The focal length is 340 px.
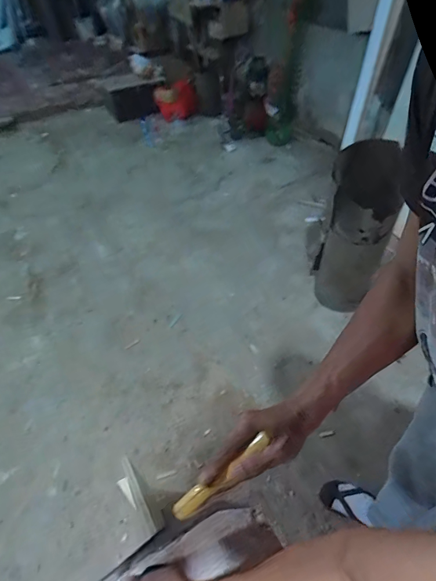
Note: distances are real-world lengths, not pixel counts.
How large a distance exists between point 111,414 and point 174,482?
37.2 cm

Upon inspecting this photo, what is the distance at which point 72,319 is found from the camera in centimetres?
170.8

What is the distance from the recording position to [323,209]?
7.185 feet

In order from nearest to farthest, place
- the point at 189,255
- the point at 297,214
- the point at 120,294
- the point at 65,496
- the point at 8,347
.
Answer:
the point at 65,496 < the point at 8,347 < the point at 120,294 < the point at 189,255 < the point at 297,214

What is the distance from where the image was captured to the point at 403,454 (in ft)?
2.504

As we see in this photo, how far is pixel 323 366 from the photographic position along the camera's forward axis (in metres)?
0.449

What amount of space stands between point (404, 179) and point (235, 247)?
0.979m

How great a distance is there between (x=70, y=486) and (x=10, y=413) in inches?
15.88

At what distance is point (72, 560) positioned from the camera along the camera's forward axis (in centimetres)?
106.7

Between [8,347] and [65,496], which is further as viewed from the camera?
[8,347]

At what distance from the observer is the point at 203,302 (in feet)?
5.740

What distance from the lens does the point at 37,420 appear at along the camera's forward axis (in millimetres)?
1325

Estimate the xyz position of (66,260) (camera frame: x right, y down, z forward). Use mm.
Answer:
(-893, -179, 2001)

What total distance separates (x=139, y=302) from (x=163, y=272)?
0.246m

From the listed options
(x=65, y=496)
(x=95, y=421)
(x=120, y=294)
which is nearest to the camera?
(x=65, y=496)

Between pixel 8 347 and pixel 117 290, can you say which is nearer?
pixel 8 347

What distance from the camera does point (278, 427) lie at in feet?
1.343

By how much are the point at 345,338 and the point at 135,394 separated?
1.161 metres

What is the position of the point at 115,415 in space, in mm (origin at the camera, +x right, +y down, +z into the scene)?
(-413, 502, 1365)

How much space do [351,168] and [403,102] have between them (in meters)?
1.256

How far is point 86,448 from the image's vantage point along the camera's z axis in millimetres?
1273

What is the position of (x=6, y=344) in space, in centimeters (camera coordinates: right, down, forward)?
(-97.3, 24.7, 156.5)

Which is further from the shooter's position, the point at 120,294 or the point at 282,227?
the point at 282,227
